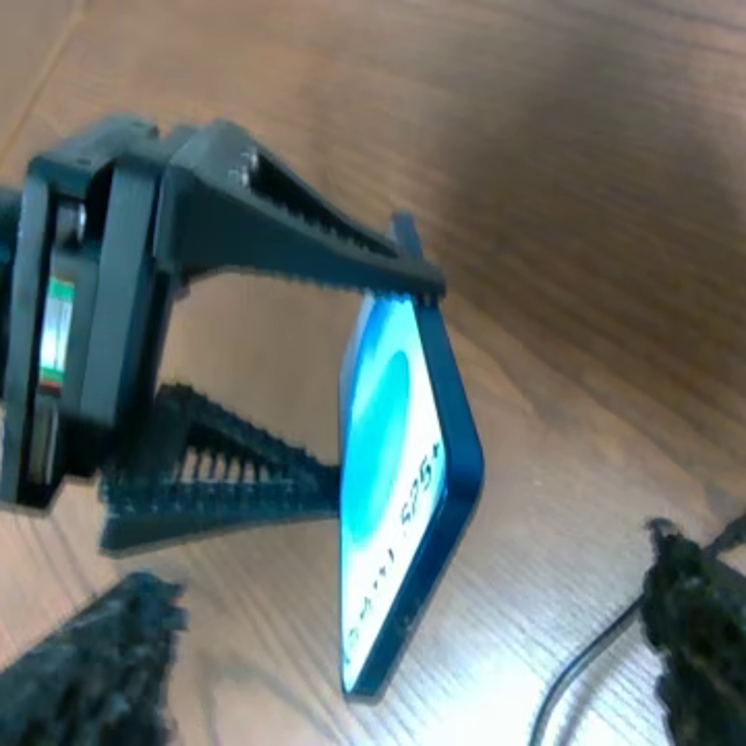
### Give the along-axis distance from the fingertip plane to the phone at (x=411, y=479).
1.8 inches.

